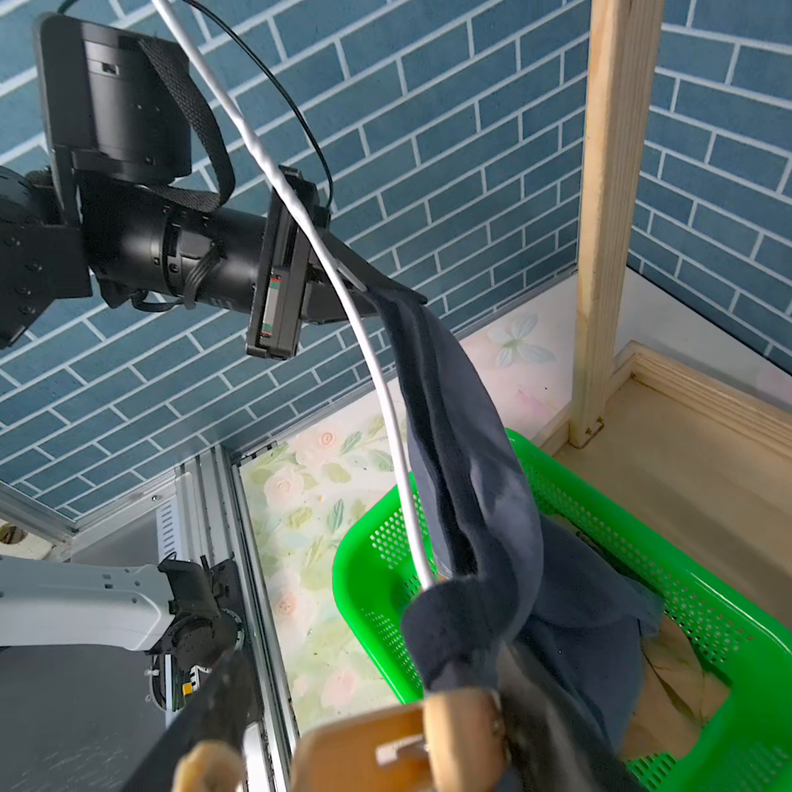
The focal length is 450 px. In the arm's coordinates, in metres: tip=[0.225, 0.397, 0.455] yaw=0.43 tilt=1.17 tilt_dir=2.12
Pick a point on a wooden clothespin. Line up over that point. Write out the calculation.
Wooden clothespin: at (431, 744)
Going straight down, the gripper lands at: (389, 687)
Offset right in the picture ≈ 0.011 m
Offset up in the picture ≈ -0.012 m
Picture right, in the arm's axes = (cos(yaw), sin(yaw)) = (cos(0.43), sin(0.43)) = (0.909, 0.417)
Picture up, in the arm's axes = (-sin(yaw), cos(yaw)) = (-0.417, 0.909)
Move = offset right × picture right + offset up × picture up = 0.011 × (0.909, 0.417) + (-0.012) × (-0.417, 0.909) = (0.015, -0.006) m
Goal = tip + move = (0.225, 0.397) + (0.015, -0.006) = (0.240, 0.391) m
Distance to move = √(0.015² + (-0.006)²) = 0.016 m
Already lined up (within 0.02 m)? 0.016 < 0.02, so yes
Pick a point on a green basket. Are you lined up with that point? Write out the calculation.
Green basket: at (771, 744)
Going straight down, the gripper lands at: (389, 687)
Offset right in the picture ≈ 0.217 m
Offset up in the picture ≈ 0.013 m, after correcting for the viewing angle (in raw pixels, the point is below the landing spot)
Picture right, in the arm's axes = (cos(yaw), sin(yaw)) = (cos(0.43), sin(0.43)) = (0.909, 0.417)
Picture up, in the arm's axes = (-sin(yaw), cos(yaw)) = (-0.417, 0.909)
Move = offset right × picture right + offset up × picture up = 0.217 × (0.909, 0.417) + 0.013 × (-0.417, 0.909) = (0.192, 0.102) m
Goal = tip + move = (0.225, 0.397) + (0.192, 0.102) = (0.417, 0.499) m
Distance to move = √(0.192² + 0.102²) = 0.217 m
Lined up (within 0.02 m)? 0.217 ≥ 0.02, so no
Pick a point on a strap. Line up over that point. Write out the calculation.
Strap: at (172, 70)
Going straight down, the gripper lands at: (389, 687)
Offset right in the picture ≈ -0.076 m
Offset up in the picture ≈ 0.225 m
Picture right, in the arm's axes = (cos(yaw), sin(yaw)) = (cos(0.43), sin(0.43)) = (0.909, 0.417)
Picture up, in the arm's axes = (-sin(yaw), cos(yaw)) = (-0.417, 0.909)
Move = offset right × picture right + offset up × picture up = -0.076 × (0.909, 0.417) + 0.225 × (-0.417, 0.909) = (-0.163, 0.173) m
Goal = tip + move = (0.225, 0.397) + (-0.163, 0.173) = (0.062, 0.570) m
Distance to move = √((-0.163)² + 0.173²) = 0.238 m
Already lined up (within 0.02 m)? 0.238 ≥ 0.02, so no
